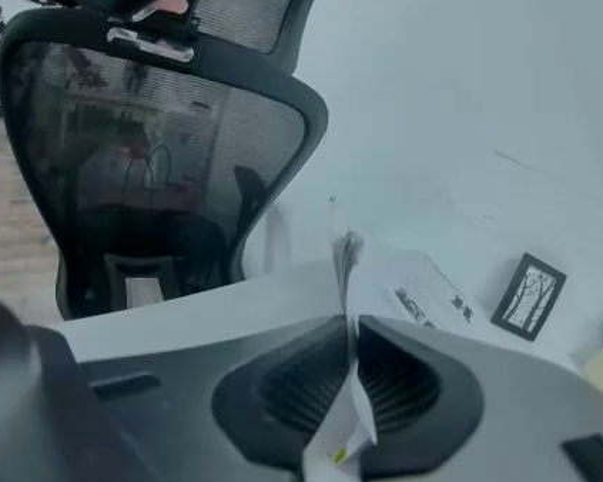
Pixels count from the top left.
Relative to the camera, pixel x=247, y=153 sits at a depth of 328 mm.
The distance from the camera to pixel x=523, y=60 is 202 mm.
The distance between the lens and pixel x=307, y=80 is 638 mm.
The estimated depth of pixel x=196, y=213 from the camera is 415 mm.
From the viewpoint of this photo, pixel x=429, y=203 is 422 mm away.
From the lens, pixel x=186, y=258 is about 439 mm away.
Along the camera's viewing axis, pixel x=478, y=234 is 356 mm out.
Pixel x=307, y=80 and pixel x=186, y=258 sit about 672 mm from each other.
